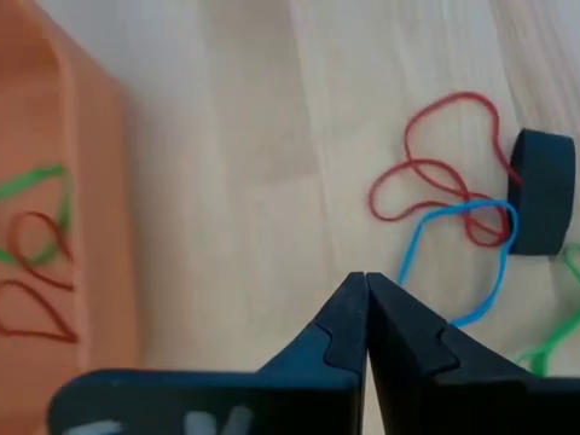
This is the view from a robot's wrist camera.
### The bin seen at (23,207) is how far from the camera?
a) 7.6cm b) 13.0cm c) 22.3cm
c

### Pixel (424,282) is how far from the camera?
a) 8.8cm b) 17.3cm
b

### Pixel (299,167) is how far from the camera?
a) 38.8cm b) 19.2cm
b

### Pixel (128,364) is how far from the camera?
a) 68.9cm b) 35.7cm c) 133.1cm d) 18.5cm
d

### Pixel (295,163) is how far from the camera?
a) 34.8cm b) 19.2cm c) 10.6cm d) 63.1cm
b

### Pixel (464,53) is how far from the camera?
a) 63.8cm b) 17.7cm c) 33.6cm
b

